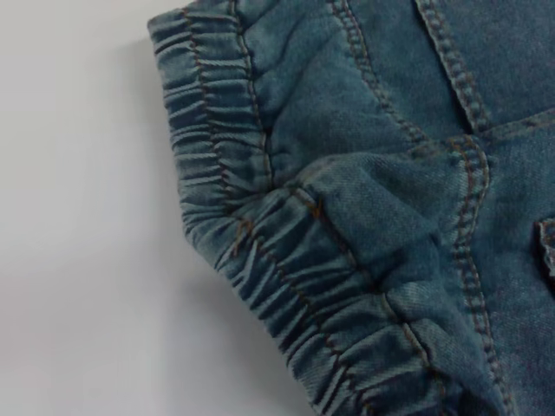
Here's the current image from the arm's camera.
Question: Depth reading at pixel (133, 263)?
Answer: 29.3 cm

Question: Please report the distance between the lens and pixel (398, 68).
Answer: 30.7 cm

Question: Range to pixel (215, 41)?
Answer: 31.6 cm

